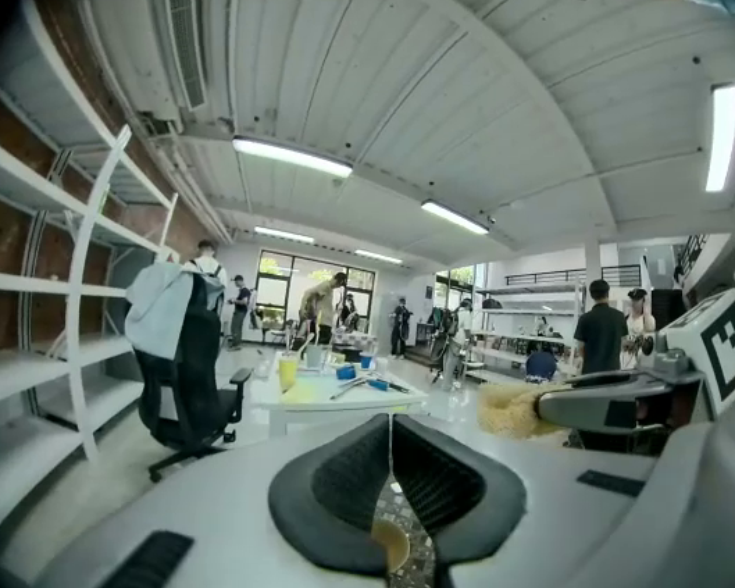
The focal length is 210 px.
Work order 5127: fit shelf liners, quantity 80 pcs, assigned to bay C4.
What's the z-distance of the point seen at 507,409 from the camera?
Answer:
0.13 meters.
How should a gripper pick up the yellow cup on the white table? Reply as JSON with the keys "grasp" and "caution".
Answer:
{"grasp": "close gently around the sides of the cup", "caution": "keep it upright and avoid knocking nearby items"}
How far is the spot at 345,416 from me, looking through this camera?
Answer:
0.64 meters.
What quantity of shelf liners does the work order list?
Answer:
80 pcs
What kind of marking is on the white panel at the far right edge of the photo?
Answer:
A black-and-white square marker pattern
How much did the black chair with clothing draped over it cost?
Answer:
Can't tell from the photo
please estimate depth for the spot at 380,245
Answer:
4.61 meters.
